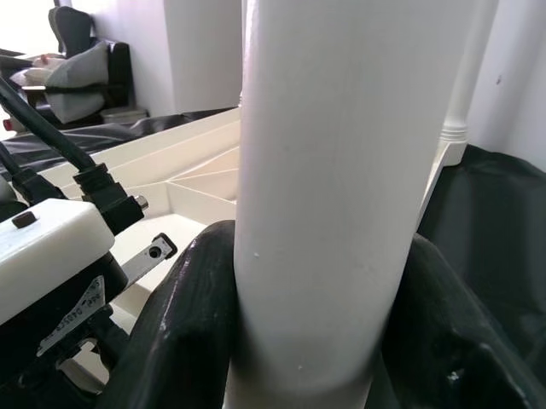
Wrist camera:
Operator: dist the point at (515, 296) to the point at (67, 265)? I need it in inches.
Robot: 12.3 inches
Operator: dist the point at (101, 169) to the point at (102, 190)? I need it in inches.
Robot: 0.3 inches
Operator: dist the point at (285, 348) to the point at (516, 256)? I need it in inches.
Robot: 13.8 inches
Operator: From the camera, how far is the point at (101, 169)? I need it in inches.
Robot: 5.7 inches
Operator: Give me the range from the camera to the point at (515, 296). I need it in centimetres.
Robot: 27.5 centimetres
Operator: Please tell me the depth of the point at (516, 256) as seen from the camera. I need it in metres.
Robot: 0.326 metres
